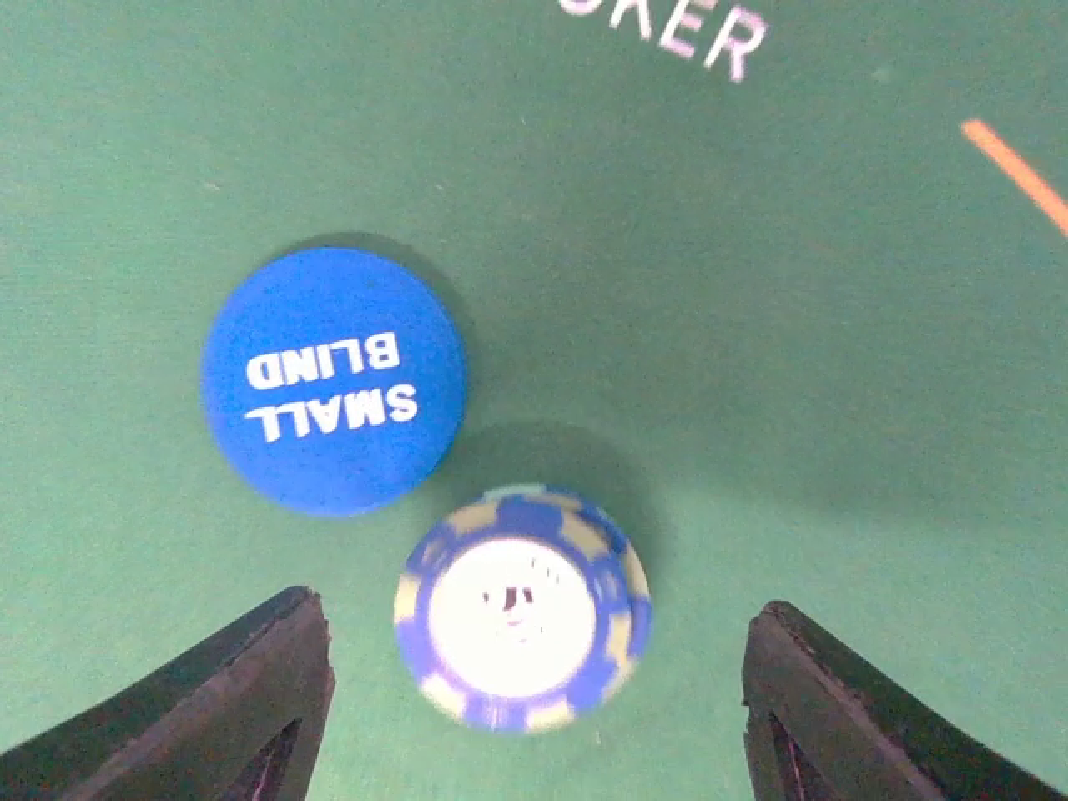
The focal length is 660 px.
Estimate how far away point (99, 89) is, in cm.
12.0
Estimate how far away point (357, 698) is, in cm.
12.7
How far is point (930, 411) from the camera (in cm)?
11.6
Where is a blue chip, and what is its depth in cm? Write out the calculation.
Position in the image: (336, 379)
Edges: (240, 287), (427, 474)
Size in pixels = √((427 - 240)² + (474 - 287)²) = 264 px
True size ≈ 4.8 cm
Depth = focal length · true size / size in pixels = 660 · 4.8 / 264 = 12.0 cm
